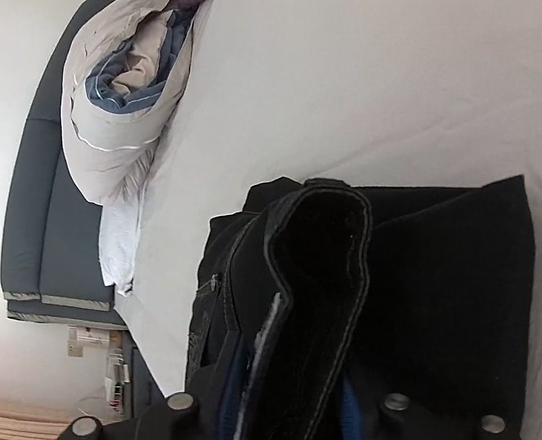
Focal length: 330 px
Checking: how far is the surface at 493,281 from my camera right now?
A: 89 mm
B: 175 mm
A
I need to know which is nearer the camera, the surface at 510,121 or the surface at 53,227.
A: the surface at 53,227
B: the surface at 510,121
B
Is the surface at 516,99 nearer the camera than the surface at 35,351 is?
A: No
B: Yes
B
So is the surface at 468,133 further from the camera than 51 mm, would you say?
A: No
B: Yes
B
Tell me the distance between the surface at 493,281 and the surface at 53,227.
A: 1740 mm
B: 5573 mm
C: 972 mm
D: 3114 mm
A
How far is the surface at 360,22 from where the picture was taken?
A: 131 mm
B: 212 mm
B
Any idea how far the surface at 360,22 is from the surface at 35,351?
A: 1095 mm
B: 591 mm
C: 2027 mm
D: 3754 mm
C
Tell me how far it is between the surface at 510,121 and the surface at 516,99.
11 mm
